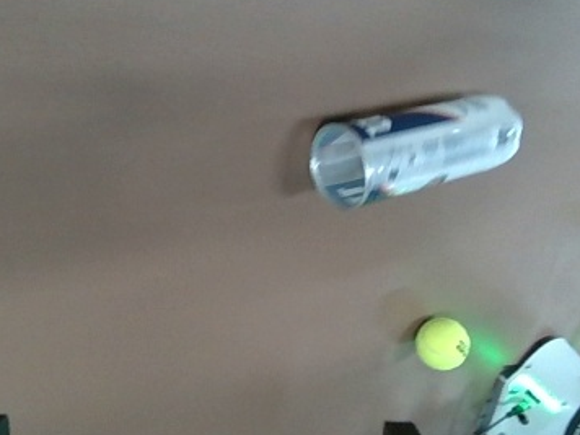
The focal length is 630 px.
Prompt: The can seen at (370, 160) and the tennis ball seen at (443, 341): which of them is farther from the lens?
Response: The tennis ball

